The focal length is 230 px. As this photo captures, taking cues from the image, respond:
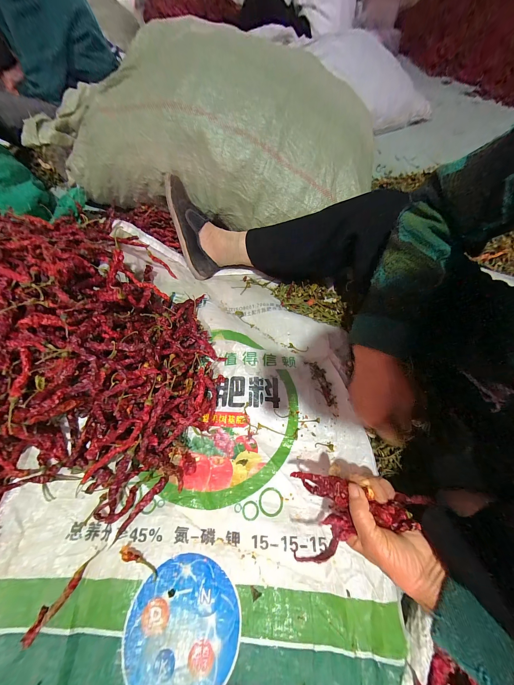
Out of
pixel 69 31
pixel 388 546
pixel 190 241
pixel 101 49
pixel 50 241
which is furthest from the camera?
pixel 101 49

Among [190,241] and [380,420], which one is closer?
[380,420]

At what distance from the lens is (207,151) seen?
49.2 centimetres

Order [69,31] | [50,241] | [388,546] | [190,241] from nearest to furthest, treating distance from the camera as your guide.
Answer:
1. [388,546]
2. [50,241]
3. [190,241]
4. [69,31]

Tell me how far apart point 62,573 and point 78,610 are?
0.051 m

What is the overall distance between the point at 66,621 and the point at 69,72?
4.524 feet

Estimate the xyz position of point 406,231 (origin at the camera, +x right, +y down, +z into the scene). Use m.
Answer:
(0.180, -0.134, 0.281)

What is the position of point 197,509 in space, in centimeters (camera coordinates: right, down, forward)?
(-9.2, 25.6, 35.7)

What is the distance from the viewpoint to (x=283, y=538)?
33.3cm

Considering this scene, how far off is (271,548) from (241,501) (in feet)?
0.236

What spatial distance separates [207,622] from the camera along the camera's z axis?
0.305m

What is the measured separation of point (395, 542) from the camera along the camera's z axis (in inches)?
9.43

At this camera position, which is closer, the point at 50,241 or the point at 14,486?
the point at 14,486

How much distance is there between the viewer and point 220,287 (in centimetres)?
57.5

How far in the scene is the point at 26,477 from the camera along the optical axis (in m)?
0.346

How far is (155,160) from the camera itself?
0.532 metres

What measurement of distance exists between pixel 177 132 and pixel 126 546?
752 millimetres

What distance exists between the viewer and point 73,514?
356 millimetres

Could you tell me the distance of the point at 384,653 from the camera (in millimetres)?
274

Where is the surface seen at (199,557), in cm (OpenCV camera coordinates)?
(-8.3, 31.0, 33.5)

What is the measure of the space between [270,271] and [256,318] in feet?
0.405

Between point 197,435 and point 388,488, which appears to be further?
point 197,435

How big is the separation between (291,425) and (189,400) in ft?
0.619
